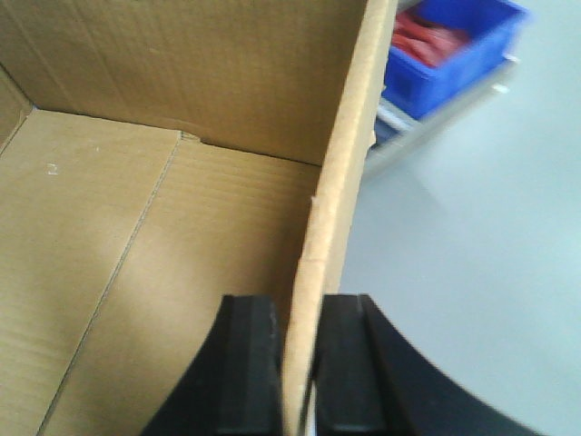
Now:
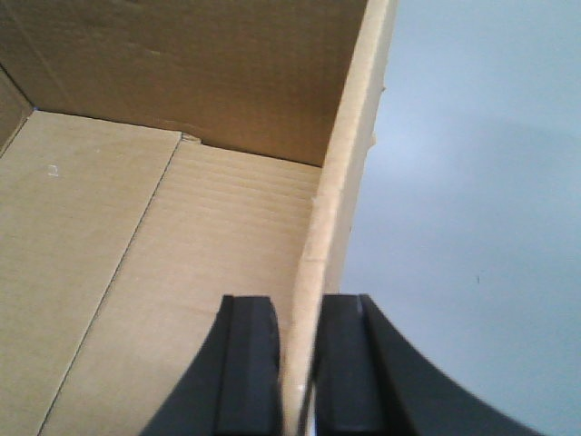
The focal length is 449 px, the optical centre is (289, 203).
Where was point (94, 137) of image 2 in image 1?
[95, 136]
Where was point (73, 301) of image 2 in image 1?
[74, 299]
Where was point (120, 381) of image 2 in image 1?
[121, 380]
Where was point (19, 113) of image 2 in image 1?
[18, 112]
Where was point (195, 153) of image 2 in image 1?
[195, 152]
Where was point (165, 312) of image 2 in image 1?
[166, 311]
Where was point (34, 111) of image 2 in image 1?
[34, 109]
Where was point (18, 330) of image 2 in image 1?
[19, 328]
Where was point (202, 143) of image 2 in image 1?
[202, 141]
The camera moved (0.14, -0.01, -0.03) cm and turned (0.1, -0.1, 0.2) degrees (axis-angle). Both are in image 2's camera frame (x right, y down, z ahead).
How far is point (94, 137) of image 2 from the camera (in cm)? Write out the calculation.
In image 1: (95, 136)
Lens distortion: small
With the camera's turn undone = (95, 136) rotated by (-0.1, 0.1, -0.2) degrees = (96, 138)
Disparity in x = 96 − 94 = 2 px, too small to triangulate
Depth by eye ≈ 36.1 cm
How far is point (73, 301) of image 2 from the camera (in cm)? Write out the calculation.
In image 1: (74, 299)
Lens distortion: small
With the camera's turn undone = (74, 299) rotated by (-0.1, 0.1, -0.2) degrees = (75, 300)
Disparity in x = 75 − 73 = 2 px, too small to triangulate
Depth by eye ≈ 30.2 cm
